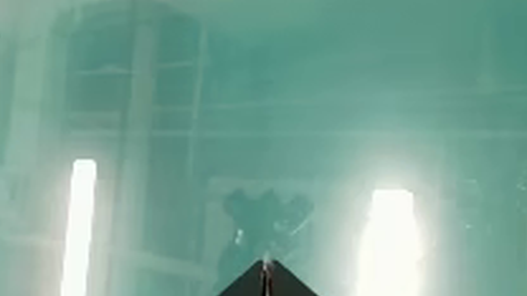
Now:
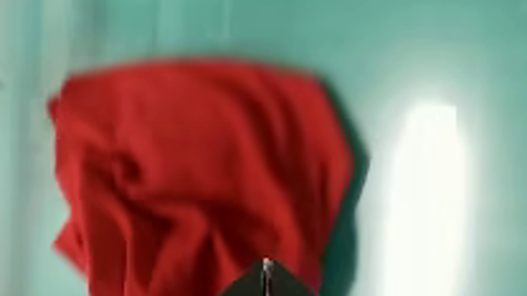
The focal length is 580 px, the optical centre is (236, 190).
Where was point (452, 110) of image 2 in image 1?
[410, 216]
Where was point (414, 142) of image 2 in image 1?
[379, 243]
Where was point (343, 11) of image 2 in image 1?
[317, 128]
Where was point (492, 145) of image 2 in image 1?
[445, 248]
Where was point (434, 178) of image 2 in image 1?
[396, 275]
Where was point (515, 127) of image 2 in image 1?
[463, 234]
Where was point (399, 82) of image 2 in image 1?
[365, 190]
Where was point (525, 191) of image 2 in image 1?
[473, 288]
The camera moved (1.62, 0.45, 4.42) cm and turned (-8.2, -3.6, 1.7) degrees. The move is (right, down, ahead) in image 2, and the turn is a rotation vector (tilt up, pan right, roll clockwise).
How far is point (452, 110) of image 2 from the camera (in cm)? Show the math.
Match in image 1: (410, 216)
Lens distortion: small
Corrected for the turn = (410, 216) rotated by (8.2, 3.6, -1.7) degrees = (451, 127)
Parallax in y = 127 - 110 = 17 px
Pixels from centre = 127 - 190 = -63 px
Depth = (focal length * move down - pixels from centre * move ahead) / parallax = (580 * 0.45 - (-63) * 4.42) / 17 = (261 - (-278.46)) / 17 = 539.46 / 17 = 31.7 cm
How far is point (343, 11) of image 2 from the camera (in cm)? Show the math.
Match in image 1: (317, 128)
Lens distortion: small
Corrected for the turn = (317, 128) rotated by (8.2, 3.6, -1.7) degrees = (354, 38)
Parallax in y = 38 - 11 = 27 px
Pixels from centre = 38 - 190 = -152 px
Depth = (focal length * move down - pixels from centre * move ahead) / parallax = (580 * 0.45 - (-152) * 4.42) / 27 = (261 - (-671.84)) / 27 = 932.84 / 27 = 34.5 cm
